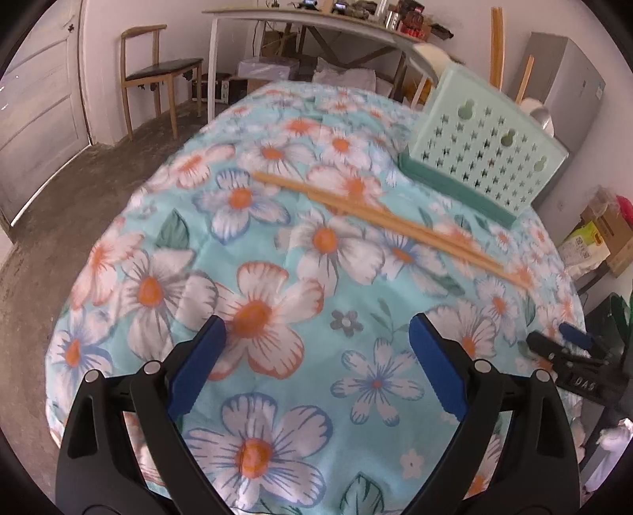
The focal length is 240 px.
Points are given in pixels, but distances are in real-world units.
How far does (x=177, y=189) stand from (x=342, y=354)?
0.154m

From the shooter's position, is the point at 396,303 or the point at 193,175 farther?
the point at 193,175

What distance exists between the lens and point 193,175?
16.0 cm

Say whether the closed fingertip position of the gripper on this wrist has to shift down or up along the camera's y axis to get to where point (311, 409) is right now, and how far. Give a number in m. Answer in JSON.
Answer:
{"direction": "down", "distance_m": 0.037}

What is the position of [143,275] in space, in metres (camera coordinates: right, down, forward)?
(-0.098, 0.013, 0.111)

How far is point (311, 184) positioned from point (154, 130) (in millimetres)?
1505

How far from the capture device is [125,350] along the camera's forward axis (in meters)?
0.085

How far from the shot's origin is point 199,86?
112.3cm

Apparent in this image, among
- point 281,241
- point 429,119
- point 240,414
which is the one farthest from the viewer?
point 429,119

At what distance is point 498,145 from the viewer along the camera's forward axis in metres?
0.187

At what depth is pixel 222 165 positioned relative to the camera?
0.168 metres

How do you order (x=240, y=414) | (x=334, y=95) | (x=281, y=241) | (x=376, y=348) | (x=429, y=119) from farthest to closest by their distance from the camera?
(x=334, y=95), (x=429, y=119), (x=281, y=241), (x=376, y=348), (x=240, y=414)

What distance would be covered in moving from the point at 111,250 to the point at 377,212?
0.194 m

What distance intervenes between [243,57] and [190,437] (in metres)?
2.625

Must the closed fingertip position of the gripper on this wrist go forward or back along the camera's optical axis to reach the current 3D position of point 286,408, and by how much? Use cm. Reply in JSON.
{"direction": "back", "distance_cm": 3.8}

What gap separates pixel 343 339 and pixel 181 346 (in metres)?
0.076

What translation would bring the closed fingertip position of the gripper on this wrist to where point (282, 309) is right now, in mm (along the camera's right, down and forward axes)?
(-18, -5, -10)

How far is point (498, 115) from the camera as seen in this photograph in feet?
0.536

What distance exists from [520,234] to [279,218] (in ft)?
1.041

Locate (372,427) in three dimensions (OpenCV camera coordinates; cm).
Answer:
(2.6, 8.3, 9.1)

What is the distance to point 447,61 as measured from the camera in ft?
0.617

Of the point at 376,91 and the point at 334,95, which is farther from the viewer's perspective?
the point at 376,91

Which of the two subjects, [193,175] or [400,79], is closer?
[193,175]

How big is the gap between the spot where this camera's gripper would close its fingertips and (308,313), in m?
0.010

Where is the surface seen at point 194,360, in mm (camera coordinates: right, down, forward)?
(-45, 40, 75)

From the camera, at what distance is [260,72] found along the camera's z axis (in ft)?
3.276

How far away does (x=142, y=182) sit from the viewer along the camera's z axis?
82.4cm
